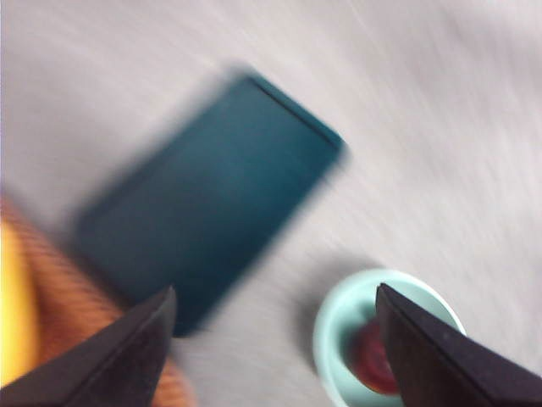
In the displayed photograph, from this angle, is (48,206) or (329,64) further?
(329,64)

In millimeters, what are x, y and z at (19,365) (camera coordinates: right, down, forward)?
(-196, 123, 291)

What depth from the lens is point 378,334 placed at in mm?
305

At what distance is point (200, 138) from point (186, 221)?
0.304 feet

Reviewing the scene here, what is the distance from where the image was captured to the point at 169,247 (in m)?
0.36

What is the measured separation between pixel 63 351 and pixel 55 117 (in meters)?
0.24

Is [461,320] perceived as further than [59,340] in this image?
Yes

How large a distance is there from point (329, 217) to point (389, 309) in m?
0.28

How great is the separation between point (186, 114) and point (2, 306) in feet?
0.79

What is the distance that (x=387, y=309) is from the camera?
0.11 m

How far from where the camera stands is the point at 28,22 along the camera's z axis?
0.44m

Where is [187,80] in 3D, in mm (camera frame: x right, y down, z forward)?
(-101, -139, 432)

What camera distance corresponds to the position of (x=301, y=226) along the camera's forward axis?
381 millimetres

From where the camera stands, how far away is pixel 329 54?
0.46 metres

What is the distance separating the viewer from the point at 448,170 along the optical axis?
0.41m

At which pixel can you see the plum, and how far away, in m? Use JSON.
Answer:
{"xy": [378, 360], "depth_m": 0.292}

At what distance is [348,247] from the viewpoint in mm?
378

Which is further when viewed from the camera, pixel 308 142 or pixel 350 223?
pixel 308 142
